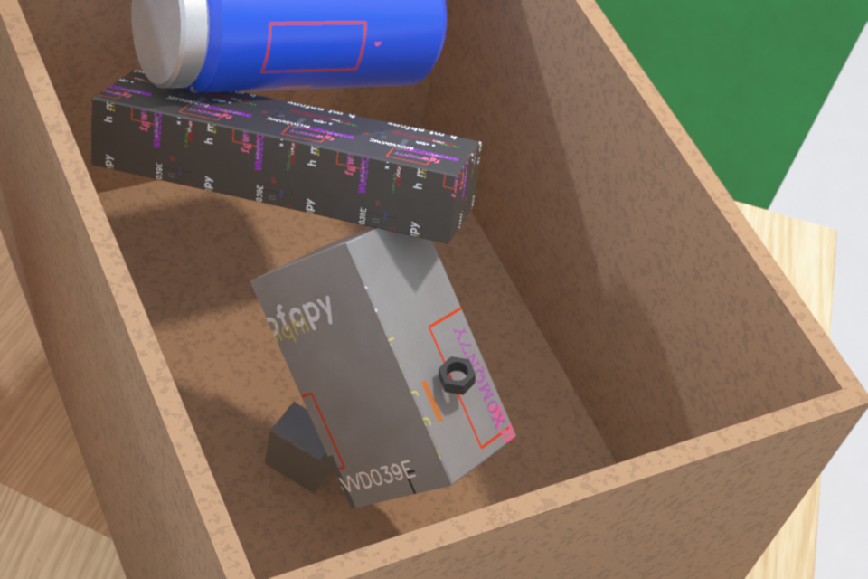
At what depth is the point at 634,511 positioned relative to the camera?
660mm

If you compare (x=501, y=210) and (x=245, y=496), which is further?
(x=501, y=210)

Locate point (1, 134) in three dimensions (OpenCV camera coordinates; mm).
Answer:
(-236, -85, 827)

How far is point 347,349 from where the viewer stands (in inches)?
29.52

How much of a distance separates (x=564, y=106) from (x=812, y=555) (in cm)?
29.9

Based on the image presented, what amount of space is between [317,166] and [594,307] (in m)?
0.21

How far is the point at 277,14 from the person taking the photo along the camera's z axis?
0.75 metres

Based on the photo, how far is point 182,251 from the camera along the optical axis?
937mm

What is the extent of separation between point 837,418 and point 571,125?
249 mm

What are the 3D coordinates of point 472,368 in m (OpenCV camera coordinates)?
(0.019, 0.039, 0.745)

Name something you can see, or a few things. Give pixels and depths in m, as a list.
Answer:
- box (287, 156): 0.743 m

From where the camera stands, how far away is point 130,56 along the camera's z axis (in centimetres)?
87.2

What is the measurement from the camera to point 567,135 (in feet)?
2.81

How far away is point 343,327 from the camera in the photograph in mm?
747

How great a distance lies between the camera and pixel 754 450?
0.66 m

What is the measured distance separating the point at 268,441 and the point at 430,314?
0.14 m

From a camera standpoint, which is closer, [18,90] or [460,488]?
[18,90]

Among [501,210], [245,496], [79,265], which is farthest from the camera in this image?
[501,210]
